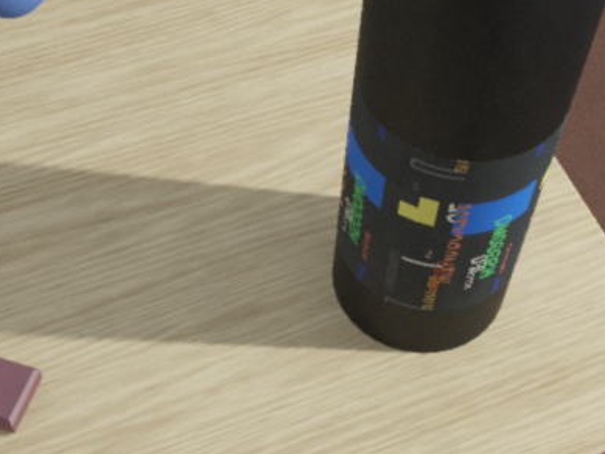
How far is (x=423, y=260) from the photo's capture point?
52.9 cm

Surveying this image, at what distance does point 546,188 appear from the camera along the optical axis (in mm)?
655

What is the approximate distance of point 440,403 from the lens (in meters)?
0.58

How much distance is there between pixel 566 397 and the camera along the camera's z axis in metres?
0.59

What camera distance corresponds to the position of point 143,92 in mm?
680

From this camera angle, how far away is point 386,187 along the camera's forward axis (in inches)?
19.74
